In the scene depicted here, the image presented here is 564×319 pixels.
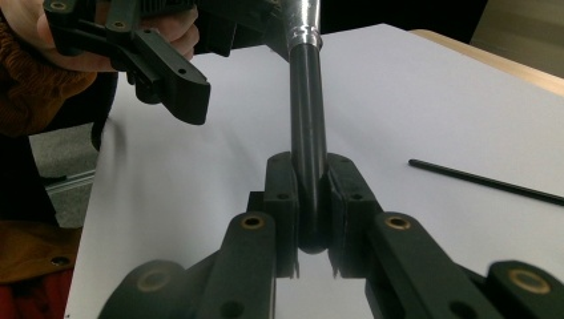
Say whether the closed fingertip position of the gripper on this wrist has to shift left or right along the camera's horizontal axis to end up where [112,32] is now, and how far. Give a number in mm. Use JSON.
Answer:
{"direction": "left", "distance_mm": 77}

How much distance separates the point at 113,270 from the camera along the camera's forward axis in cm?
19.1

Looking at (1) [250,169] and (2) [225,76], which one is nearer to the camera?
(1) [250,169]

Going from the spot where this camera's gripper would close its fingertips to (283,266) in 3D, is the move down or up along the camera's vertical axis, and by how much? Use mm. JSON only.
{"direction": "down", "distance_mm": 21}

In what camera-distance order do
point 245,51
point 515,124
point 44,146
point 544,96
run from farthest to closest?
point 44,146 → point 245,51 → point 544,96 → point 515,124

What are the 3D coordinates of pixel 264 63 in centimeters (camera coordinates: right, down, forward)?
(-2.7, -14.7, 44.4)

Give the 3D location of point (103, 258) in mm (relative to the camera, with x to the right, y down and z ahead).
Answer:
(-123, 69, 198)

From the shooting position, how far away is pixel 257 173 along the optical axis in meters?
0.257

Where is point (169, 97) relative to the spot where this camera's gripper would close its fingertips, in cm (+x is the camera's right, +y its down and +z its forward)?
(-5.3, -3.1, 0.1)

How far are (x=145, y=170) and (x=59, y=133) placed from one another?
1649mm

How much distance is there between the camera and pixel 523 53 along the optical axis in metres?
1.253

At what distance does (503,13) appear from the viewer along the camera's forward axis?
4.203ft

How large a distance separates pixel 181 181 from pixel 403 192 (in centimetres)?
18.7

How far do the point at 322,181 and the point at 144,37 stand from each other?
0.300ft

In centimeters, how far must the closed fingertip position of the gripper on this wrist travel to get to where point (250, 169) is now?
15.3

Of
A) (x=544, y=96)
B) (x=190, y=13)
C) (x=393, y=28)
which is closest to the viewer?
(x=190, y=13)

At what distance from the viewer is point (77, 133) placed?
151.5 cm

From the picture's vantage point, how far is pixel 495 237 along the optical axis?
7.68 inches

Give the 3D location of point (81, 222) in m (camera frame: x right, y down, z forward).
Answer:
(-0.748, 0.240, 1.074)

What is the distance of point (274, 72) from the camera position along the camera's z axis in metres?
0.417

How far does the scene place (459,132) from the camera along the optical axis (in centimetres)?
28.7

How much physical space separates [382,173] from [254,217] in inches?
7.92

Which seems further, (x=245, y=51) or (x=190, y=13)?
(x=245, y=51)

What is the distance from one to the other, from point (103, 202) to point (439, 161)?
29.1cm

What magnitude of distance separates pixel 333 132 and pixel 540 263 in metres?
0.186

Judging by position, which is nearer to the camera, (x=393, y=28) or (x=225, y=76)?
(x=225, y=76)

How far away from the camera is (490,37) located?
1.360 meters
